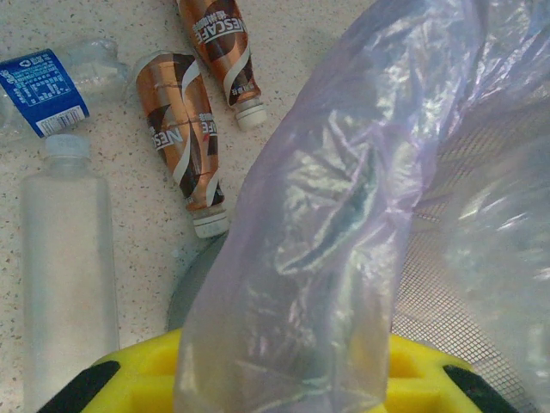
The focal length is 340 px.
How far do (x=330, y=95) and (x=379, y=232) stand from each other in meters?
0.031

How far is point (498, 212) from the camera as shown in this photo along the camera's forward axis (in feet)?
0.699

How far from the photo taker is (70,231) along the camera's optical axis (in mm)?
280

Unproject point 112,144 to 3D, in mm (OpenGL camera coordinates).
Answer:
(-151, 57, -308)

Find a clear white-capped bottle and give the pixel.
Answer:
(64,259)

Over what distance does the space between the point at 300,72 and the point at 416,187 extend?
15.23 inches

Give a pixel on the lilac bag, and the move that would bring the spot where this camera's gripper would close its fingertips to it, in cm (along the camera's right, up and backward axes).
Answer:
(344, 172), offset (1.2, 4.1, 3.0)

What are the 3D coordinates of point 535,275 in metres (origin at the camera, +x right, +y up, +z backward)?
(0.169, -0.045, -0.214)

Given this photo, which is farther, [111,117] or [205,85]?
[205,85]

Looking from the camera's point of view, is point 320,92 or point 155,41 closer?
point 320,92

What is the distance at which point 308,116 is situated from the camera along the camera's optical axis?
0.227 feet

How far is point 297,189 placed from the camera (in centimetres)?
6.2

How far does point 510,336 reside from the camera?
0.749ft

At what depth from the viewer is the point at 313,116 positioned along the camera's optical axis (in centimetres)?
6.8

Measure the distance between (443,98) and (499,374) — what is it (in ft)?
0.804

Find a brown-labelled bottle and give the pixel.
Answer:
(185, 142)

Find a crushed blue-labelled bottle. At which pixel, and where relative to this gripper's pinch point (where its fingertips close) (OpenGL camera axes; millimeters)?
[51, 86], offset (-165, 122, -150)

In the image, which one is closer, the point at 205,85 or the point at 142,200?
the point at 142,200

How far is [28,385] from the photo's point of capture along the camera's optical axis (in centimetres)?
25.2

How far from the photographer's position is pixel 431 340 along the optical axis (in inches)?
10.71

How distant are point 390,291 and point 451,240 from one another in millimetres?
214
